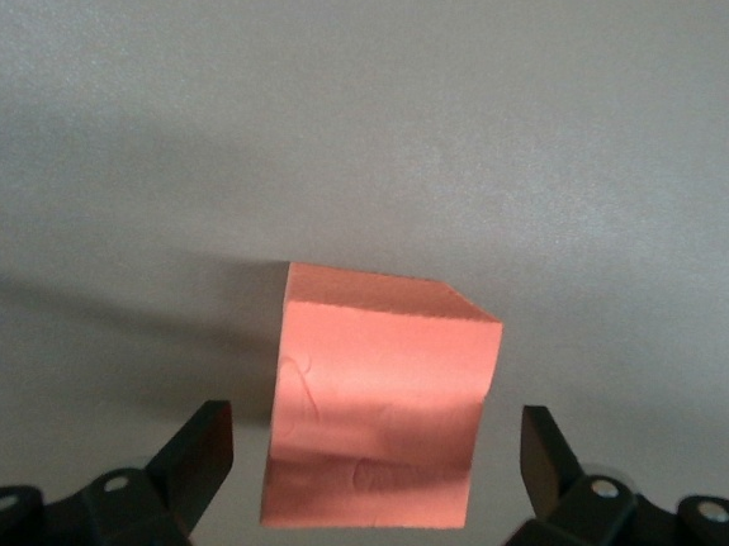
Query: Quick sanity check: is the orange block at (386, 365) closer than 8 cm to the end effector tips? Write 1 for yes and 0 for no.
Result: 1
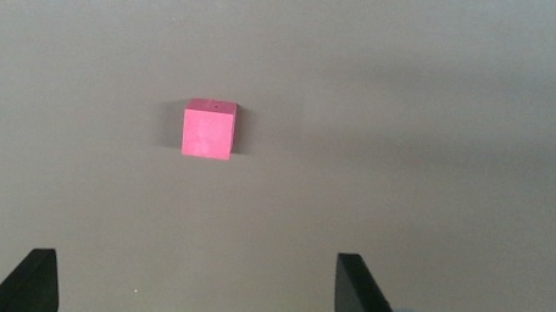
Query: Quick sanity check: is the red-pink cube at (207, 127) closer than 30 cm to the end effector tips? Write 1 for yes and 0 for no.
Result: 0
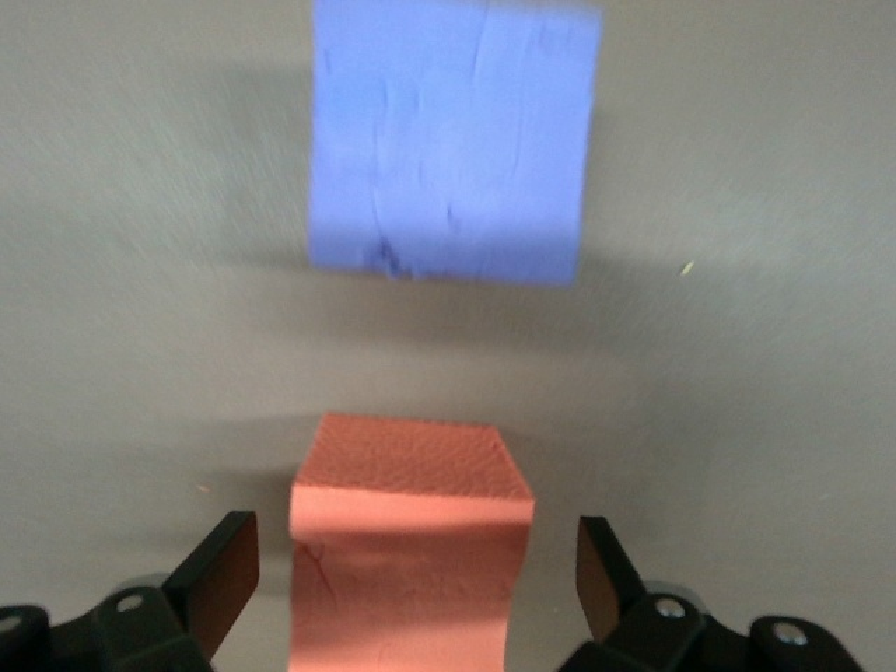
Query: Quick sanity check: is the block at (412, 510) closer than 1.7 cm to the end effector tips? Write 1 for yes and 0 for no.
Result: 0
